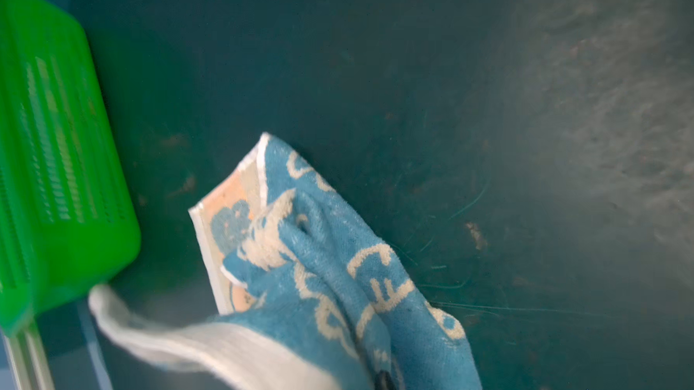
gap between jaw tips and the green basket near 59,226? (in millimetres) About 299mm
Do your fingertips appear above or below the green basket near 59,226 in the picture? Below
